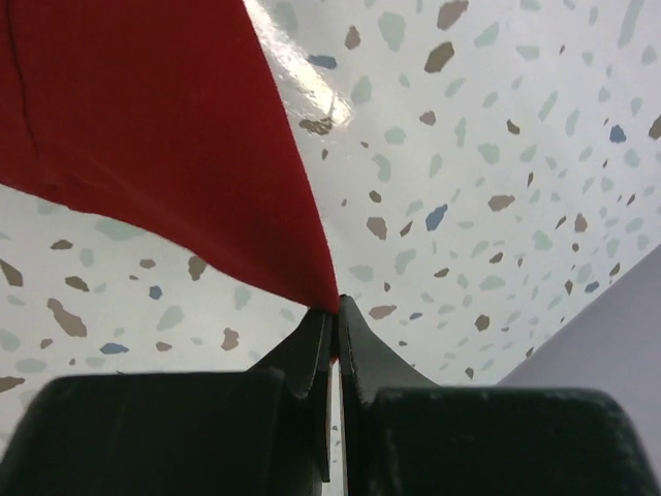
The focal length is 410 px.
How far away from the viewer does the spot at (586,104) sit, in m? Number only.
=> 0.280
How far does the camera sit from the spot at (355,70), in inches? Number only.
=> 8.8
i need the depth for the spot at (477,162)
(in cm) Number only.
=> 27.6
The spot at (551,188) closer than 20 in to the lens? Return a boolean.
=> True
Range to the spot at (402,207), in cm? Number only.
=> 27.4
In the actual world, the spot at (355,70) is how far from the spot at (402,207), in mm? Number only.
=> 92
